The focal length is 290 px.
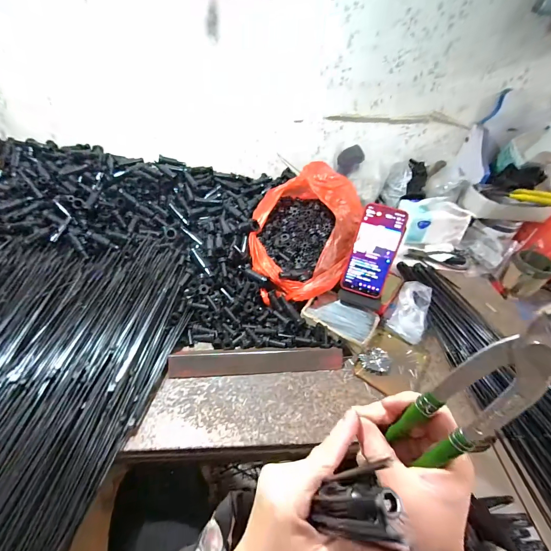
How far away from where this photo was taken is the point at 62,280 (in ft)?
1.851

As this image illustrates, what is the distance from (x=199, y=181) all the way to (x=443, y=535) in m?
0.777

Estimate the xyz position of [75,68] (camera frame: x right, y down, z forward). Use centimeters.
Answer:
(-43.8, -45.5, 64.4)

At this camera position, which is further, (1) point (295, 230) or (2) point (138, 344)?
(1) point (295, 230)

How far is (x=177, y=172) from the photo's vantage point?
2.508ft

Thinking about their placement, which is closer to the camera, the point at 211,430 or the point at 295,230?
the point at 211,430

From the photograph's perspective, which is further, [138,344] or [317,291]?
[317,291]

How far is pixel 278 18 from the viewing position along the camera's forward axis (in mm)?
602

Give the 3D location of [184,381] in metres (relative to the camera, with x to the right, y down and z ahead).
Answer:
(-0.147, 0.171, 0.474)

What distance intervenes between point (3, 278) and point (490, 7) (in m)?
1.099

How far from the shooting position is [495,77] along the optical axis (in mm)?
708

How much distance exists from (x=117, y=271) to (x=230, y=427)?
0.377 m

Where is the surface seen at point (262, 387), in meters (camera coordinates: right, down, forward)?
(-0.021, 0.182, 0.479)

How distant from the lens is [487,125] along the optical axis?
806mm

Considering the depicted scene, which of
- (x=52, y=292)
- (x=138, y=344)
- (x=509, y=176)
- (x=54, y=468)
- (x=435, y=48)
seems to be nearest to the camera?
(x=54, y=468)

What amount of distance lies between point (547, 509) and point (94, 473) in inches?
23.29

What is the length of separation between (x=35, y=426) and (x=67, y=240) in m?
0.374

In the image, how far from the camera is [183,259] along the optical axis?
1.924ft

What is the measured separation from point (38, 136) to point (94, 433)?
2.372 ft

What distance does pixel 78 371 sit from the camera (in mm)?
442

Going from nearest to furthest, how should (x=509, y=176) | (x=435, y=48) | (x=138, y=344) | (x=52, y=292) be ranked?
(x=138, y=344)
(x=52, y=292)
(x=435, y=48)
(x=509, y=176)

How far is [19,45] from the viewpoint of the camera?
606 millimetres

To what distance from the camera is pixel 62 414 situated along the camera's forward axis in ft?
1.332
